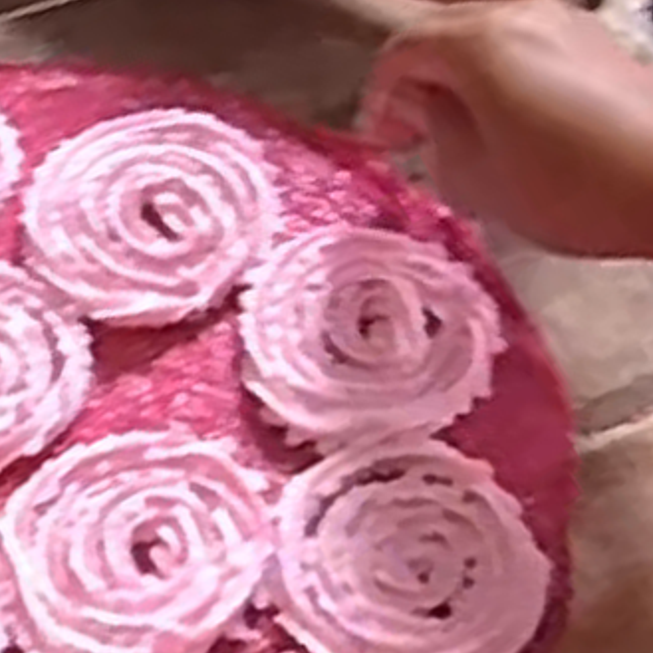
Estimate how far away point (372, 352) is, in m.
0.484
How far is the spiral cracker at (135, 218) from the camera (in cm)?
50.9
